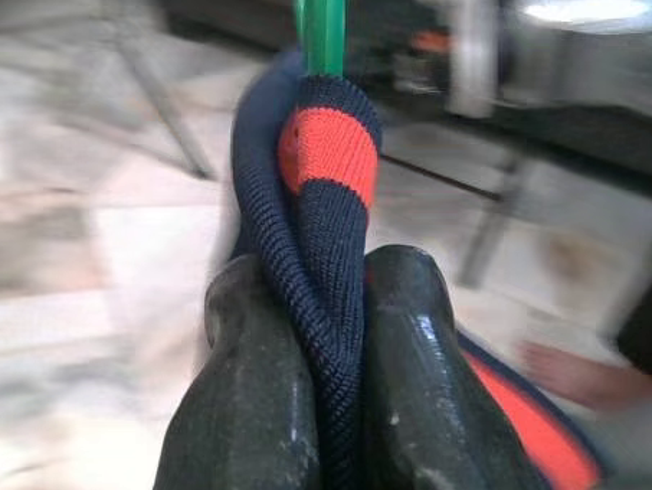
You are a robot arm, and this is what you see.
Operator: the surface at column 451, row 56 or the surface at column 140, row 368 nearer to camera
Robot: The surface at column 451, row 56.
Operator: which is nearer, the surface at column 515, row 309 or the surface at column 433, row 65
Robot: The surface at column 433, row 65.
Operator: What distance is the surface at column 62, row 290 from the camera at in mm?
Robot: 1033mm.
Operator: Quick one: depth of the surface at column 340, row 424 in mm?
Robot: 64mm.
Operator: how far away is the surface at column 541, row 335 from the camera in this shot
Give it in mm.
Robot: 1136mm.
